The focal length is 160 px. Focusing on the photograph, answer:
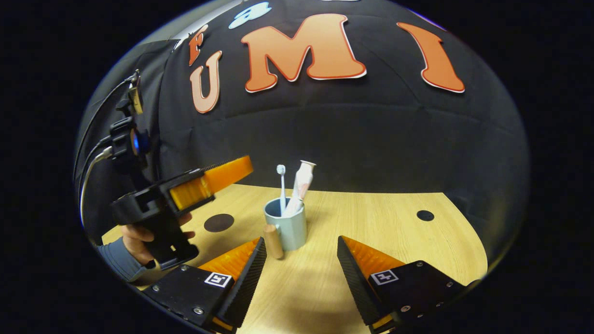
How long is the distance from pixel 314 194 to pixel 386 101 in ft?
1.325

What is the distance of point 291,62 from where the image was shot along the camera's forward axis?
337 mm

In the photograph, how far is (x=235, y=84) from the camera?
1.446ft

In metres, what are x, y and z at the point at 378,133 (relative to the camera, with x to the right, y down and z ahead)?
(0.217, -0.102, 0.364)

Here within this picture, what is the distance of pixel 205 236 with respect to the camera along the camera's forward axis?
328 millimetres

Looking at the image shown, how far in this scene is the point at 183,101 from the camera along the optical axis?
0.609m

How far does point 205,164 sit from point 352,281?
0.856m

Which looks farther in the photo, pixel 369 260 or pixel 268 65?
pixel 268 65

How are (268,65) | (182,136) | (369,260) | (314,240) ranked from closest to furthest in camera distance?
(369,260) < (314,240) < (268,65) < (182,136)

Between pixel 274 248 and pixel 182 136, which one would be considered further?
pixel 182 136

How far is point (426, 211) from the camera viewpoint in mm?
312

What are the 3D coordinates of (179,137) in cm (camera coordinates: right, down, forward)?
(-67.6, -20.2, 68.2)

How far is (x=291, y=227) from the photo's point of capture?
0.267 metres

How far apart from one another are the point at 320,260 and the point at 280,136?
407 millimetres

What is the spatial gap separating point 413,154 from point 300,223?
370 mm

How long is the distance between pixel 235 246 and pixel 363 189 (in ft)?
1.405

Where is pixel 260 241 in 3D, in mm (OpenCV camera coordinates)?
(-35, 80, 129)

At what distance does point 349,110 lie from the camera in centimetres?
36.2

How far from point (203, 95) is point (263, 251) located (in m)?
0.735

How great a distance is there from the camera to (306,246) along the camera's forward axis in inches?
11.44

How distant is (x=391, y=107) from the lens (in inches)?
12.22

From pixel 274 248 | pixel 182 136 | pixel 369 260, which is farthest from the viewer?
pixel 182 136

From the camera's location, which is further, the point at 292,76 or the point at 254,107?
the point at 254,107
